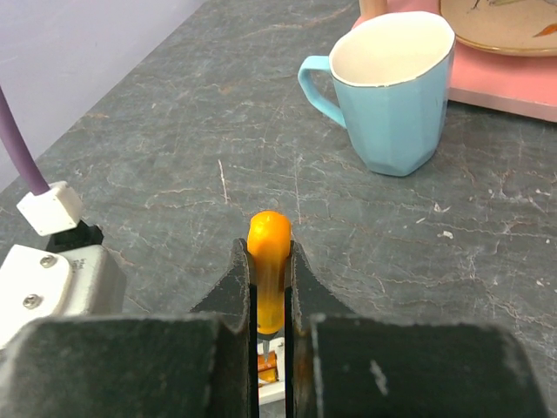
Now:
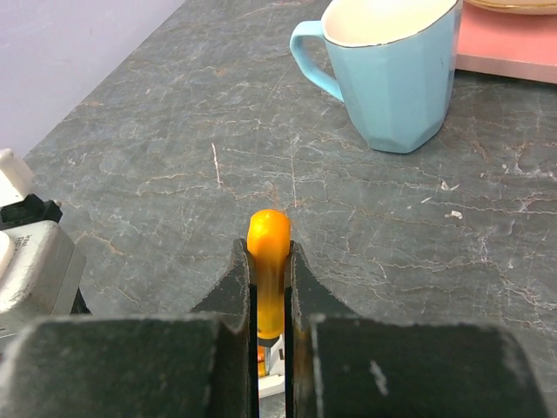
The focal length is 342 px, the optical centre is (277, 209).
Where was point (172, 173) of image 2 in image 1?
[180, 188]
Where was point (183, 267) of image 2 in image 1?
[193, 279]
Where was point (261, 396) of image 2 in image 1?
[271, 400]
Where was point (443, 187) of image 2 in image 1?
[436, 209]
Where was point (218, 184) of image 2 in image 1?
[225, 199]
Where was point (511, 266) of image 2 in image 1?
[496, 282]
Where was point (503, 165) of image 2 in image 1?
[489, 190]
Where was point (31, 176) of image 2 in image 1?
[80, 204]
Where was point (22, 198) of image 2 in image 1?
[75, 225]
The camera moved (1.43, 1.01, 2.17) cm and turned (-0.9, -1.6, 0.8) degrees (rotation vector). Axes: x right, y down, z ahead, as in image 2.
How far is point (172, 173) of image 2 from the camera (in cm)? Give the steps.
In image 1: (180, 188)
Lens distortion: small
Corrected for the turn = (180, 188) rotated by (0.9, 1.6, -0.8) degrees = (190, 184)
Shift in x = 190 - 172 = 18 px
Pixels from centre = 190 - 277 = -87 px
Depth = (focal length * move right - pixels from centre * move ahead) / shift = (342 * 1.43 - (-87) * 2.17) / 18 = (489.06 - (-188.79)) / 18 = 677.85 / 18 = 37.7 cm
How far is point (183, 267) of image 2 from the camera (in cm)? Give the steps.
In image 1: (193, 279)
Lens distortion: small
Corrected for the turn = (193, 279) rotated by (0.9, 1.6, -0.8) degrees = (204, 274)
Shift in x = 204 - 183 = 21 px
Pixels from centre = 204 - 277 = -73 px
Depth = (focal length * move right - pixels from centre * move ahead) / shift = (342 * 1.43 - (-73) * 2.17) / 21 = (489.06 - (-158.41)) / 21 = 647.47 / 21 = 30.8 cm
